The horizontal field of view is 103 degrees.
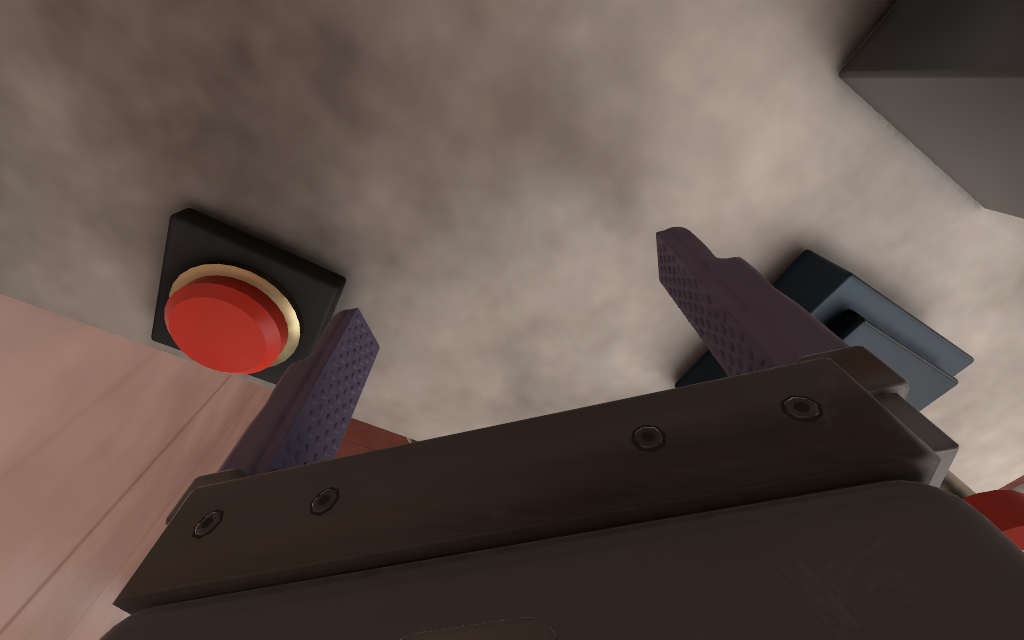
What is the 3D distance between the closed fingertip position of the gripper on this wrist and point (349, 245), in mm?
75

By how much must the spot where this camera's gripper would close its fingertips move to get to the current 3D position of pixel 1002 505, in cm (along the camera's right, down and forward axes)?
(14.9, 6.5, -3.1)

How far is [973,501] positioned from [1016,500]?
0.01 meters

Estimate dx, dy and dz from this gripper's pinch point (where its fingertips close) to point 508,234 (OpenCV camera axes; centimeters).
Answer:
(0.0, -2.7, 2.2)

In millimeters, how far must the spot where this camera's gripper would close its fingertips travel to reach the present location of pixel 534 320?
48

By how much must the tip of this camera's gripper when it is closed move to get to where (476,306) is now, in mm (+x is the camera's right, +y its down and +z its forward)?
(-15, 3, 40)

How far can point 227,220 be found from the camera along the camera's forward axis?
0.17 meters

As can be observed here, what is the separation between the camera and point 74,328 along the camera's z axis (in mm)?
284

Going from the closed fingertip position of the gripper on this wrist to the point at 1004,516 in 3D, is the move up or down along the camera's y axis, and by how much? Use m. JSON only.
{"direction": "down", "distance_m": 0.068}

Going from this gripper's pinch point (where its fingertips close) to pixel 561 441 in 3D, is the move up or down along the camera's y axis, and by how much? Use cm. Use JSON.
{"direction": "down", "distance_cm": 2.8}

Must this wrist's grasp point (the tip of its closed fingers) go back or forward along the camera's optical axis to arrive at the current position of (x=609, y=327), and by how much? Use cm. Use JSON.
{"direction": "forward", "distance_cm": 4.8}

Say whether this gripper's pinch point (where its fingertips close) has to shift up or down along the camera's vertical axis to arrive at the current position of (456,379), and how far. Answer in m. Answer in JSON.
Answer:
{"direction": "down", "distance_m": 0.041}

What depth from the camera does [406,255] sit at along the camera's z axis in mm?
178

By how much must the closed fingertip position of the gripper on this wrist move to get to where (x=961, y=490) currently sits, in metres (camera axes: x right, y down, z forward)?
(0.152, 0.067, -0.017)

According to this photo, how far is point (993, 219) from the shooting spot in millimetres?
179

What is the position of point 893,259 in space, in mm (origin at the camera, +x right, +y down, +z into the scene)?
(176, -28, 187)

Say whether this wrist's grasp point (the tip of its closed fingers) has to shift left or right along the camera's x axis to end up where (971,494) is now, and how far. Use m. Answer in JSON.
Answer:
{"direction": "right", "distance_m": 0.154}

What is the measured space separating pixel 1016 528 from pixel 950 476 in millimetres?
26

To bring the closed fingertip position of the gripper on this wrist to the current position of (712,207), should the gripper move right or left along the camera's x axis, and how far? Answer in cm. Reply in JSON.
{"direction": "right", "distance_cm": 8.6}
